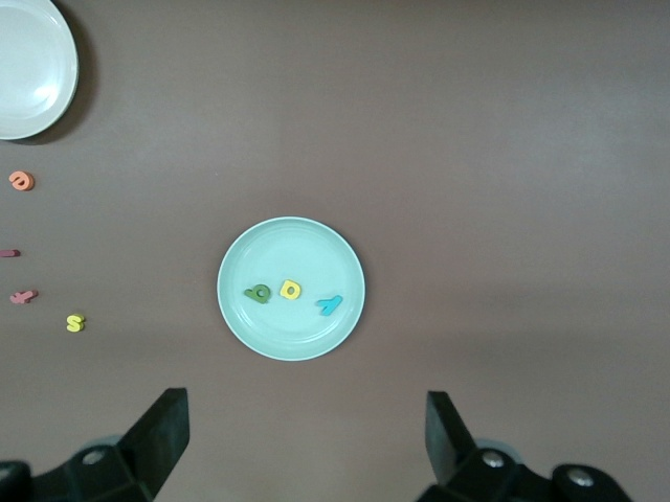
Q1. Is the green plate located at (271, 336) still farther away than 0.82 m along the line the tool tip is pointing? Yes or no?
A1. no

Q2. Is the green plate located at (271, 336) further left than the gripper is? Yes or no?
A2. yes

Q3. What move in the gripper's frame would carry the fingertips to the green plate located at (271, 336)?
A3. left: 0.078 m, down: 0.105 m and forward: 0.399 m

